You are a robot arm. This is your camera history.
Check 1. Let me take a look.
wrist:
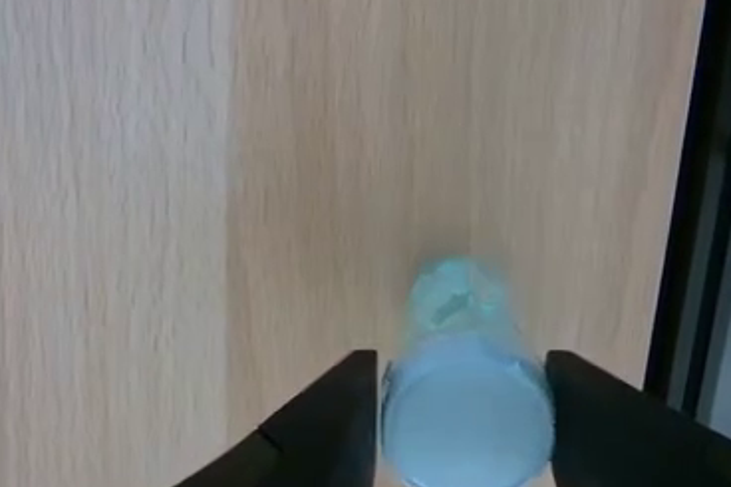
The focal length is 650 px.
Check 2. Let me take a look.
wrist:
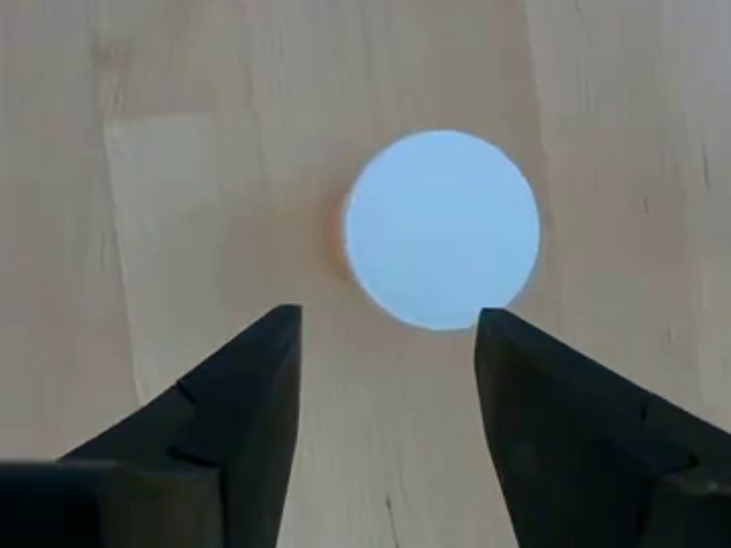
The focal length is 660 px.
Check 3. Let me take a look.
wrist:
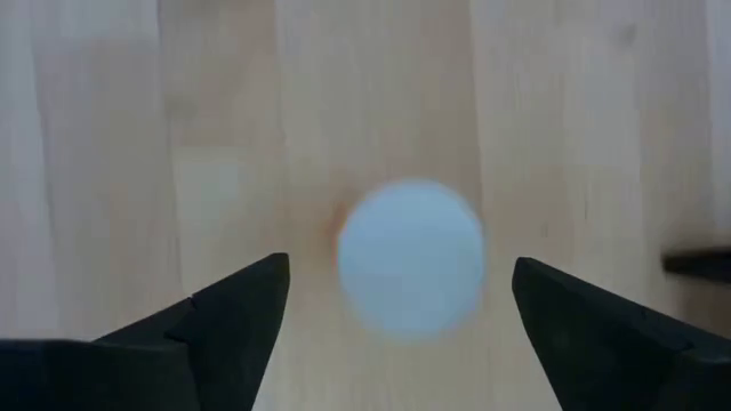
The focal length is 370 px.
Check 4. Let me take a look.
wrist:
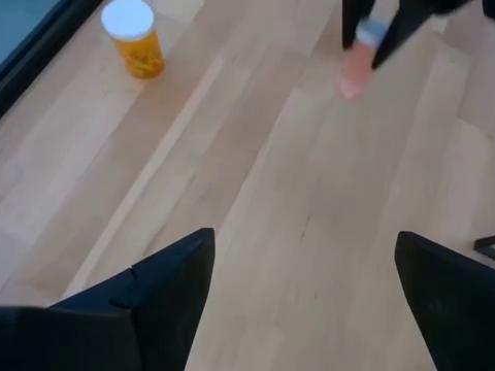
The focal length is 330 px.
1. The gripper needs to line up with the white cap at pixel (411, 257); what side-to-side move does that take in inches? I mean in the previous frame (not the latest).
0.1 inches to the right.
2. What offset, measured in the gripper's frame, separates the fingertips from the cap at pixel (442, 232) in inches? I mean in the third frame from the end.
0.6 inches to the right, 0.1 inches up and 1.6 inches forward.
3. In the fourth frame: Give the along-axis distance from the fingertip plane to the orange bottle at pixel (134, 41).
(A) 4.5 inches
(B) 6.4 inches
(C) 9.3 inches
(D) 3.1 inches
(C) 9.3 inches
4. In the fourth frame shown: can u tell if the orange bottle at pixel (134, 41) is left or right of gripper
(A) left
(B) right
(A) left
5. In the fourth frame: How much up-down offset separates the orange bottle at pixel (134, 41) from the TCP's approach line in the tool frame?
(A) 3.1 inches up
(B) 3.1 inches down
(A) 3.1 inches up
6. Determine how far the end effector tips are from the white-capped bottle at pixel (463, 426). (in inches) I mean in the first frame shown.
0.6 inches.
